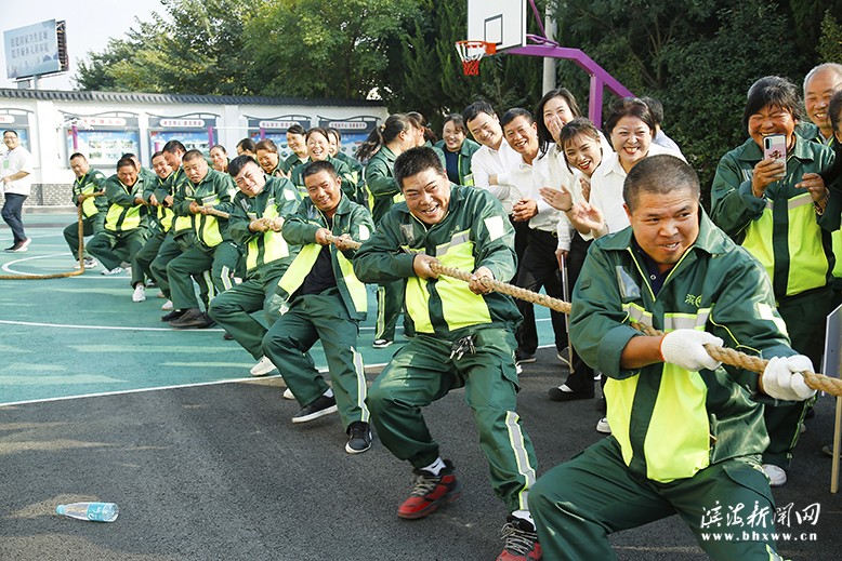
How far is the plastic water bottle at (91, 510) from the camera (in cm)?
360.2
